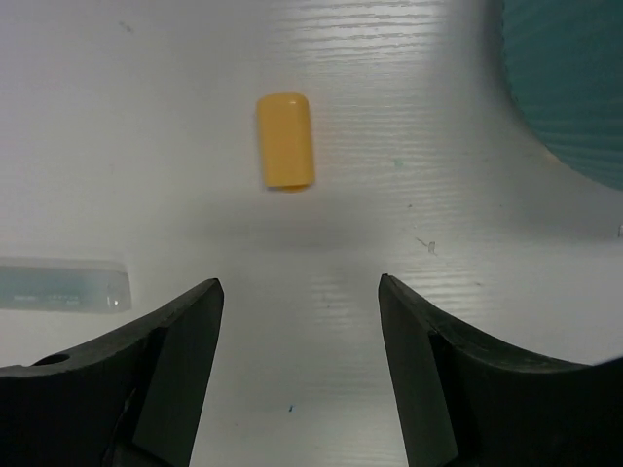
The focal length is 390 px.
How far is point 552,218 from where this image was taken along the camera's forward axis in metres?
0.190

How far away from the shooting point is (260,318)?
21.3 cm

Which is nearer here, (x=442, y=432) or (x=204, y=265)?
(x=442, y=432)

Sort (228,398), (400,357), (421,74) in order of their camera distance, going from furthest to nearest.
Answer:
(228,398) > (421,74) > (400,357)

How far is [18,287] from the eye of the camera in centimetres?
20.8

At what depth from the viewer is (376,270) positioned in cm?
20.2

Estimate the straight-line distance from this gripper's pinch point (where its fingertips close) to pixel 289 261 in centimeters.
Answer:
5.5

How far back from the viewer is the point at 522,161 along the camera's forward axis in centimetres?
18.3

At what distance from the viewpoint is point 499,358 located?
0.238 ft

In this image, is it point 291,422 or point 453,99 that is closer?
point 453,99

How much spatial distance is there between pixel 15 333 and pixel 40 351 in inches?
0.70

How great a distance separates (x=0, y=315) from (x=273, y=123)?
0.197m

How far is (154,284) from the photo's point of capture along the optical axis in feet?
0.691

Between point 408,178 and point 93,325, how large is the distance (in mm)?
193

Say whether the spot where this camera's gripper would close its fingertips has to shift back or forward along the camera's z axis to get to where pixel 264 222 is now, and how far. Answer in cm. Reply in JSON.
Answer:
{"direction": "forward", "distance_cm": 4.9}

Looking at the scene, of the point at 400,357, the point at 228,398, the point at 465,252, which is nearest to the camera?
the point at 400,357

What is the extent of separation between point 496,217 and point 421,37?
93mm

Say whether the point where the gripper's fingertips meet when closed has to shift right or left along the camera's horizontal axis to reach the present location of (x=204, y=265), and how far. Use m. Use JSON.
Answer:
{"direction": "left", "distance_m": 0.053}

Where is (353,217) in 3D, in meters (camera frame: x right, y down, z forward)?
(0.020, -0.010, 0.195)

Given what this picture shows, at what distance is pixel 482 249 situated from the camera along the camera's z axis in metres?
0.196

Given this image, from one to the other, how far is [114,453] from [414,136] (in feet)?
0.544

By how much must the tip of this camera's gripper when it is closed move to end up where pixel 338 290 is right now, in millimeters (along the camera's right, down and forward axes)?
(18, 10, 57)

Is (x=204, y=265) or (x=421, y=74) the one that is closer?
(x=421, y=74)

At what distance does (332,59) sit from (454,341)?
0.140m

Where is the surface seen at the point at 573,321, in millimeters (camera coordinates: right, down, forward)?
(140, 46, 204)

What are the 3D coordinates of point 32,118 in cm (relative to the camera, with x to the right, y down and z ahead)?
(-14.0, -5.9, 19.0)

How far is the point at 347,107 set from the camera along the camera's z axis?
181mm
